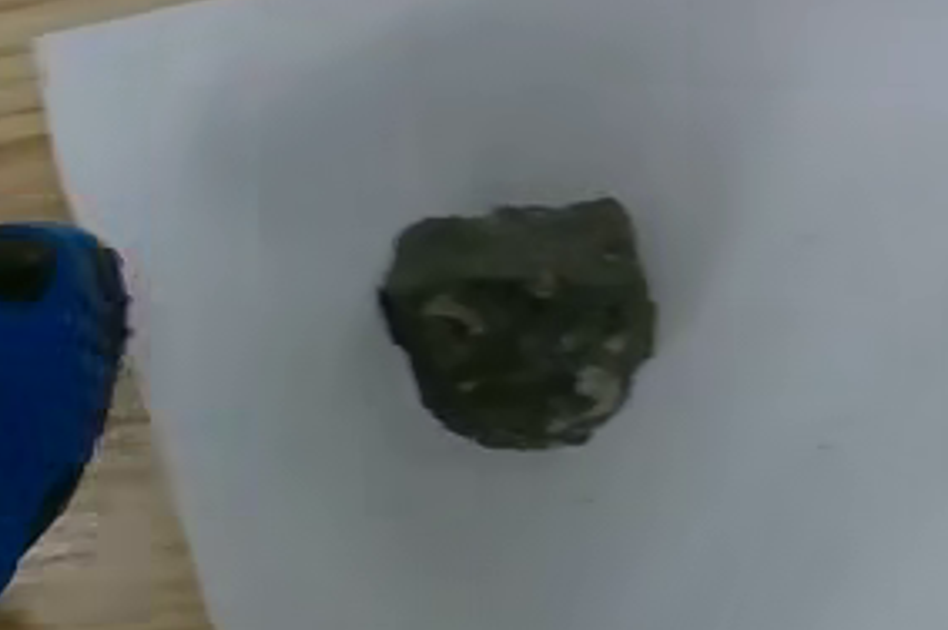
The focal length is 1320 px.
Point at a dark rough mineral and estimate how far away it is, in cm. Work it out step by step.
Position in the image: (520, 313)
Edges: (398, 342), (654, 313)
Span in the image = sqrt((654 - 398)^2 + (342 - 313)^2) = 258 px
Real span ≈ 2.3 cm
Distance from the camera = focal length * real span / span in the image = 1320 * 2.3 / 258 = 11.8 cm
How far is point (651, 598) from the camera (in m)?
0.139
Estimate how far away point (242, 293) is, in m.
0.133
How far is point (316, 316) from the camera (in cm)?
13.3
